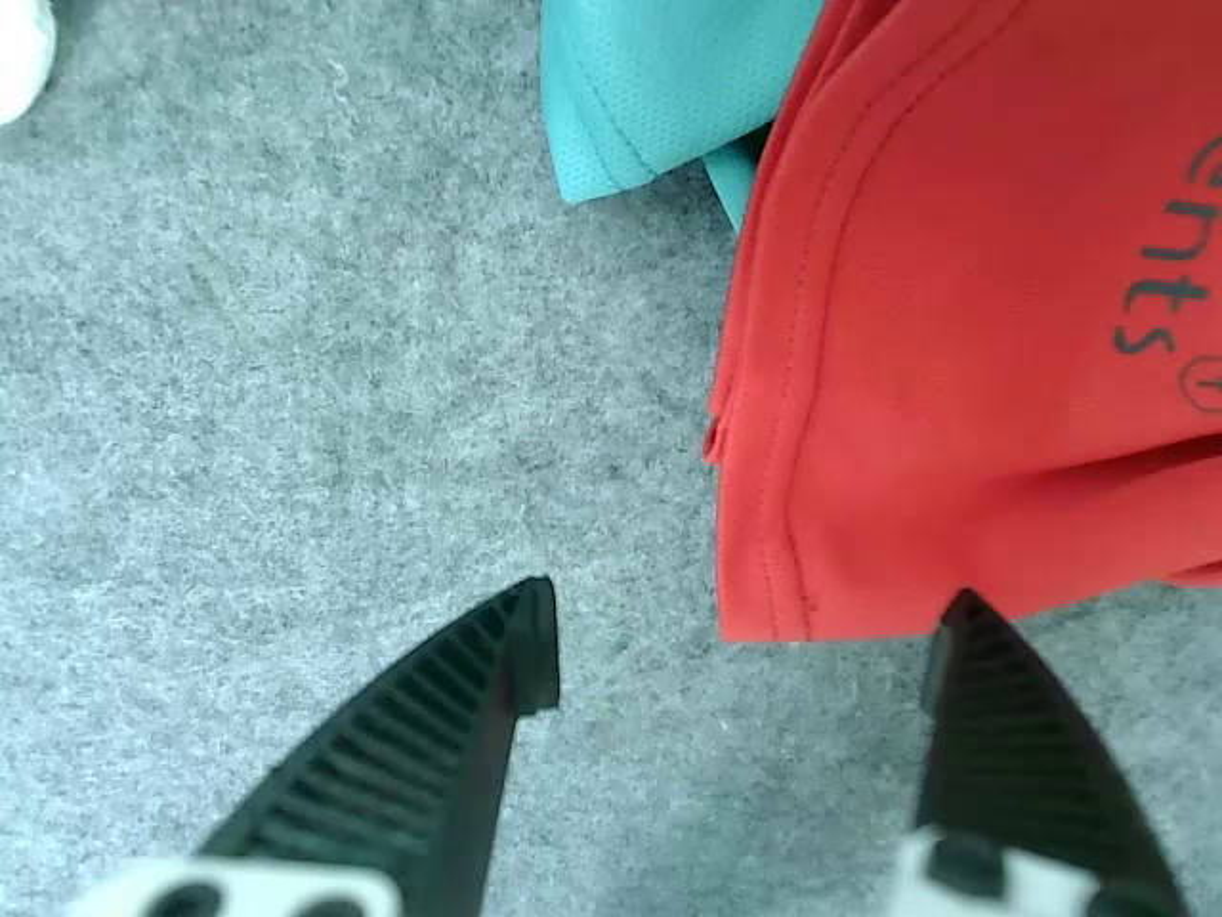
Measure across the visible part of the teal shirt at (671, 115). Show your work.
Physical span: about 3.9 cm
Endpoints: (543, 115), (774, 115)
Span in pixels = 774 - 543 = 231 px
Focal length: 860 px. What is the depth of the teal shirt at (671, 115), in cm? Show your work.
Distance = focal length * physical span / span in pixels = 860 * 3.9 / 231 = 14.5 cm
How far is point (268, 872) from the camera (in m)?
0.08
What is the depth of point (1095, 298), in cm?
14.6
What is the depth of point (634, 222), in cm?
16.8
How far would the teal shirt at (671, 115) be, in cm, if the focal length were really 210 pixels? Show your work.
Distance = focal length * physical span / span in pixels = 210 * 3.9 / 231 = 3.5 cm
